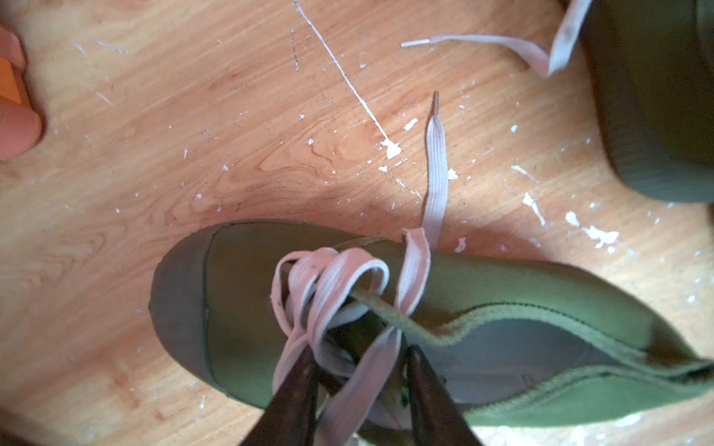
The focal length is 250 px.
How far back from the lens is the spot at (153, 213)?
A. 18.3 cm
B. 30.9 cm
A.
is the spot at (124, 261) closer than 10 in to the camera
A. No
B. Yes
B.
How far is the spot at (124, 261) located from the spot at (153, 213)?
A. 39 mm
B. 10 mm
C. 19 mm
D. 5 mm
A.
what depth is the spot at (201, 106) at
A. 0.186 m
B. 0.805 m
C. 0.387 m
A.
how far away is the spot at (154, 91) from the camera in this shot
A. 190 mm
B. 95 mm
A.
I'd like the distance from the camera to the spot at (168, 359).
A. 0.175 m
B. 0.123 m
A.
